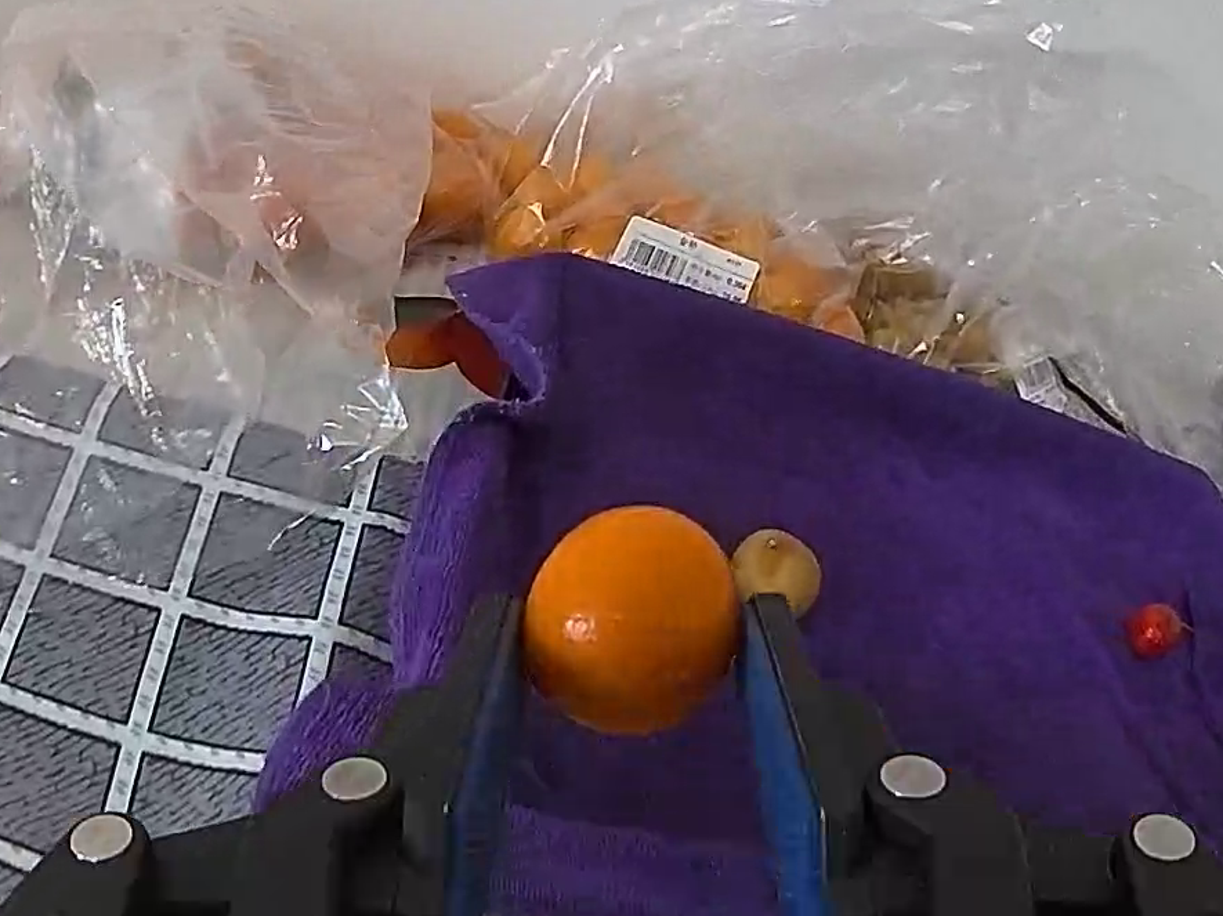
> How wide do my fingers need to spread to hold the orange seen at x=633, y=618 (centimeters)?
2.8 centimeters.
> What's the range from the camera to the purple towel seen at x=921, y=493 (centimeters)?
31.6 centimeters.
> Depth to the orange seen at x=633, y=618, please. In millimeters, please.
107 millimeters.
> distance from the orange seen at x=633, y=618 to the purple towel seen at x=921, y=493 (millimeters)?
238 millimeters.
